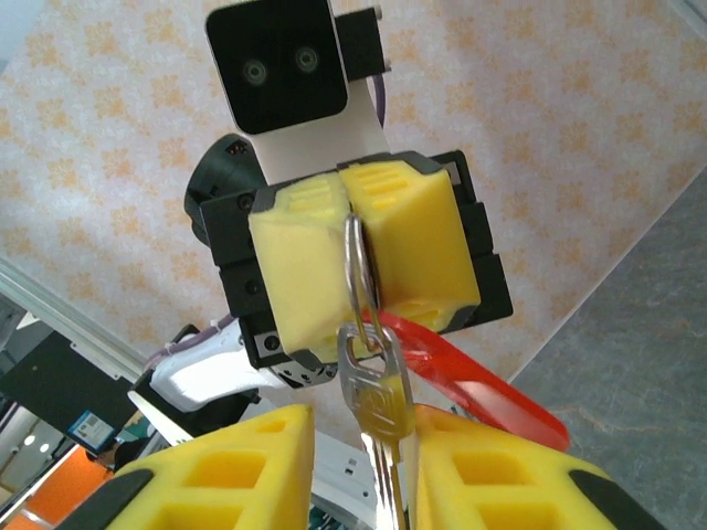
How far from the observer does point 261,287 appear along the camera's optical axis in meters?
0.160

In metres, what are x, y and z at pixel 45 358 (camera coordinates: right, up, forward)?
(-0.600, -0.186, 0.822)

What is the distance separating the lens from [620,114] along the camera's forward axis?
693 mm

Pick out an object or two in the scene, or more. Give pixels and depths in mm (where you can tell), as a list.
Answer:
- key (372, 401): 78 mm
- red keyring (470, 374)

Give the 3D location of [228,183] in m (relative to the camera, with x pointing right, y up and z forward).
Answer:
(-0.070, 0.042, 0.231)

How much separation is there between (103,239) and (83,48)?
30.0cm

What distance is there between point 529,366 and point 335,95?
0.628 meters

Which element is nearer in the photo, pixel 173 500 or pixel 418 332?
pixel 173 500

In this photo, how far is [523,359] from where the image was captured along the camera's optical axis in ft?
2.517

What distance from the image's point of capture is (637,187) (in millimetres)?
714

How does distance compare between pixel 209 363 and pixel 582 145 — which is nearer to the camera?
pixel 209 363

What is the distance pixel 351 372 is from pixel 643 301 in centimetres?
60.7

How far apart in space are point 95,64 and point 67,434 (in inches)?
26.15

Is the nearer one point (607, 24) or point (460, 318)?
point (460, 318)

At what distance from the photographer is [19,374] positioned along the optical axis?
79.3cm

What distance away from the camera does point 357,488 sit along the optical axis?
0.441 m

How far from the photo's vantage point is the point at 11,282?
2.344ft

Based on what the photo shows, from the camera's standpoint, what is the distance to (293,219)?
0.093 metres
